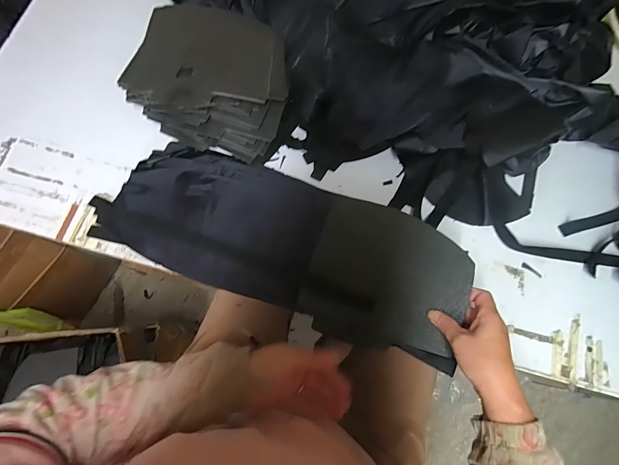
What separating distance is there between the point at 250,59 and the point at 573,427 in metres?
1.470

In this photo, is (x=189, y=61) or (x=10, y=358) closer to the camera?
(x=189, y=61)

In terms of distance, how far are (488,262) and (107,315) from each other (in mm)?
1231

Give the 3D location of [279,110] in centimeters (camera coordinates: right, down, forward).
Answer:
(-5.0, -20.2, 55.4)

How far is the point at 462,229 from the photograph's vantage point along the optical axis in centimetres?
54.7

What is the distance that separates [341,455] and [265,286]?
0.781 ft

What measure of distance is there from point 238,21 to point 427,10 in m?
0.301

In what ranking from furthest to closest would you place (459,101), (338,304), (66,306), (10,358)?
(66,306) > (10,358) > (459,101) > (338,304)

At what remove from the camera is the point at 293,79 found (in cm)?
55.9

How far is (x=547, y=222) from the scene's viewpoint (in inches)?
21.99

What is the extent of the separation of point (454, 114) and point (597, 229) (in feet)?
0.983

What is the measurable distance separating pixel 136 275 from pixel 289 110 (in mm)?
966

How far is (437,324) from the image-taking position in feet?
1.415

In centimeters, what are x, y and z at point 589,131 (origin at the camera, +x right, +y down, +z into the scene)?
(47.6, -17.1, 57.2)

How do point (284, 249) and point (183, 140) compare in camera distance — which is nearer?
point (284, 249)

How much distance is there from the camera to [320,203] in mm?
516

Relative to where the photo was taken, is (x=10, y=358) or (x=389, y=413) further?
(x=10, y=358)

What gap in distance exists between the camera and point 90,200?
547mm

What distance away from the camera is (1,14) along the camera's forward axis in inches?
31.89

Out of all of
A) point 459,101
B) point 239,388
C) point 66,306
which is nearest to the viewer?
point 239,388

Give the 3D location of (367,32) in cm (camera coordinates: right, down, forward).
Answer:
(9.9, -34.2, 57.5)

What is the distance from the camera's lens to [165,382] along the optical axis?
1.162 ft

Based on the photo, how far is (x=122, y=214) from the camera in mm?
531
